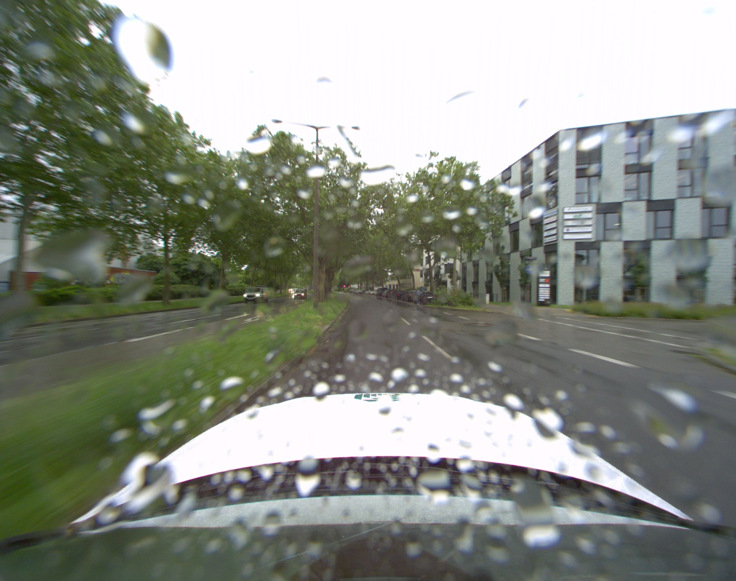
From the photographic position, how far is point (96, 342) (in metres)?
8.00

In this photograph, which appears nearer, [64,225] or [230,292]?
[64,225]

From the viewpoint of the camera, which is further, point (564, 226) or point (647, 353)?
point (564, 226)

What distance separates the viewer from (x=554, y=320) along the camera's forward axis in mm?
13826

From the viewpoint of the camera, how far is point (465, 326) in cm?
1159

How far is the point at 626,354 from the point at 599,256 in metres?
27.3

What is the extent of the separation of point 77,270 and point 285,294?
4313 centimetres

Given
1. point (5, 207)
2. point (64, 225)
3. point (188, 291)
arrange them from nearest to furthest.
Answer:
point (5, 207), point (64, 225), point (188, 291)

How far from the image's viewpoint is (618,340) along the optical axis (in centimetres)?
836

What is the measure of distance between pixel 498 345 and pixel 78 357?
10028 mm

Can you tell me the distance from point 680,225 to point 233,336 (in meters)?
37.6

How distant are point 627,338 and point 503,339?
4128 millimetres

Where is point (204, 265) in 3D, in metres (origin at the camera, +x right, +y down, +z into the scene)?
(-28.57, -3.84, 46.59)

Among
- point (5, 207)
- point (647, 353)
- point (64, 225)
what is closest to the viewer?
point (647, 353)

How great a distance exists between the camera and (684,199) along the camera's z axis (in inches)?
1001

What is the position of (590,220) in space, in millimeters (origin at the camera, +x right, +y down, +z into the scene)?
(21446, -6721, 27158)

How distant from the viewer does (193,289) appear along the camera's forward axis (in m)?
40.7

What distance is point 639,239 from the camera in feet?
86.4

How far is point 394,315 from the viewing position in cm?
1630

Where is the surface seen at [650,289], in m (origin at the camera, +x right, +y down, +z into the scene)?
(26.47, 0.07, 26.29)

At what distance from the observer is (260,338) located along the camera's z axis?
6533 millimetres

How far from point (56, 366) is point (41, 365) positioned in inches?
13.1

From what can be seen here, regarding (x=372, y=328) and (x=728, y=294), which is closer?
(x=372, y=328)
